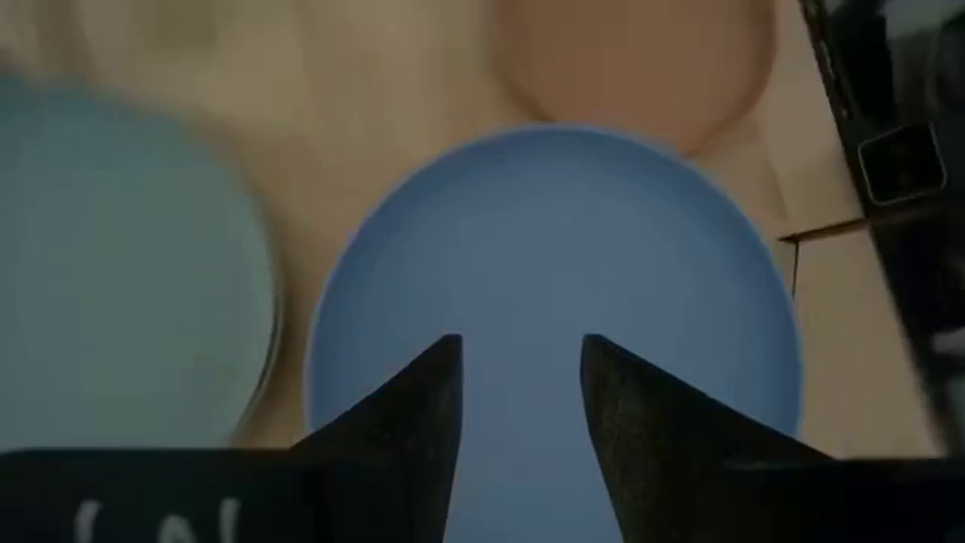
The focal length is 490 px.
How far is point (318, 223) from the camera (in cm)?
22.6
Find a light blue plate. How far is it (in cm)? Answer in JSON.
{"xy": [558, 236], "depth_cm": 23.6}
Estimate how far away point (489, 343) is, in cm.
22.7
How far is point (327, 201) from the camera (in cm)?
22.8
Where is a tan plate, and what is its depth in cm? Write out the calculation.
Position in the image: (644, 67)
Opposite edges: (504, 76), (768, 76)
Size in the image = 768 - 504 = 264 px
Real size ≈ 17.6 cm
Distance = focal length · real size / size in the image = 490 · 17.6 / 264 = 32.7 cm
